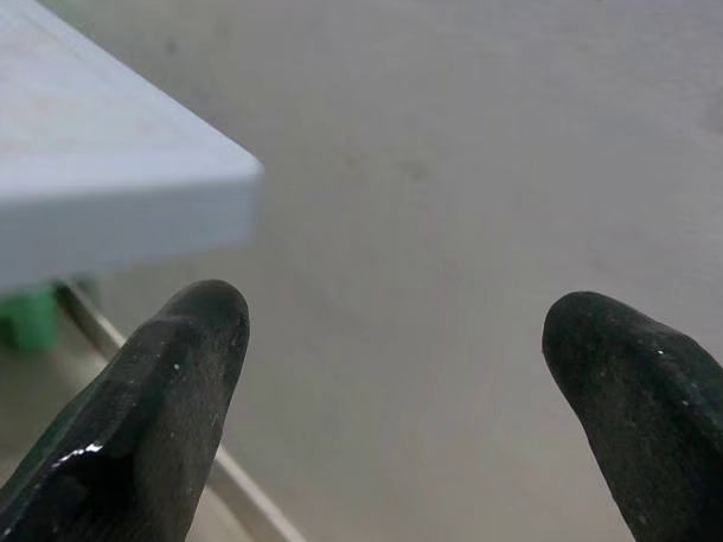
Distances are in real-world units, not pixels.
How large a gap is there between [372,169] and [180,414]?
43.7 cm

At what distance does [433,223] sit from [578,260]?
0.135 m

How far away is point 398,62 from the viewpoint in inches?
17.29

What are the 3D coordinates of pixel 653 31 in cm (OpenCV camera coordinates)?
(19.7, -16.2, 32.2)

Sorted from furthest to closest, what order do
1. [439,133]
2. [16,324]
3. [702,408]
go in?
[16,324] > [439,133] > [702,408]

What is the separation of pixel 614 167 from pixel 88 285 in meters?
0.926

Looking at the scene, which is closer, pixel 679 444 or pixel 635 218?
pixel 679 444

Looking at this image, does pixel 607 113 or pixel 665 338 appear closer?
pixel 665 338

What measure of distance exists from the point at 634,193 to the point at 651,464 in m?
0.338

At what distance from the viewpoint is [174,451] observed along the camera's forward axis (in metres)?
0.067

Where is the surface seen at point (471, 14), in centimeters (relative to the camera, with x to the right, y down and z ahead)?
(9.0, -21.0, 39.2)

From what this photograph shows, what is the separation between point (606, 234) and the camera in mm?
375

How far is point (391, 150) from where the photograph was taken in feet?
1.533

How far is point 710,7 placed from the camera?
303mm

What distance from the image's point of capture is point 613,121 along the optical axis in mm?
351

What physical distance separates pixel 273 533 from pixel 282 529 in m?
0.027

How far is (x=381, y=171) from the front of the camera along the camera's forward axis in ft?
1.576

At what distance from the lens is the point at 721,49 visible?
30.5 cm

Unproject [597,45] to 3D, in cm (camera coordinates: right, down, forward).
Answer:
(17.0, -16.2, 34.4)

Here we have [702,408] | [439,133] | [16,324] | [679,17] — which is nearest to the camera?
[702,408]

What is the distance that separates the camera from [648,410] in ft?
0.226

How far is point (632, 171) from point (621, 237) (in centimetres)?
5.1

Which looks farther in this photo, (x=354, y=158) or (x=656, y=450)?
(x=354, y=158)
